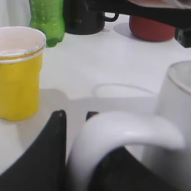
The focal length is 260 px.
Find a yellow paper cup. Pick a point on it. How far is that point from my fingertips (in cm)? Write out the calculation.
Where the fingertips would meet: pixel (74, 127), depth ≈ 12.0 cm
Yellow paper cup: pixel (10, 72), depth ≈ 24.1 cm
Ahead = object depth - fingertip depth = 24.1 - 12.0 = 12.1 cm
Right of the fingertips ≈ -5.7 cm
Down from the fingertips ≈ -2.0 cm
Straight-line distance = √(ahead² + right² + down²) = √(12.1² + (-5.7)² + (-2.0)²) = 13.5 cm
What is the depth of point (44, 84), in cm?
33.9
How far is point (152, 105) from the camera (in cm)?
30.0
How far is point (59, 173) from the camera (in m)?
0.07
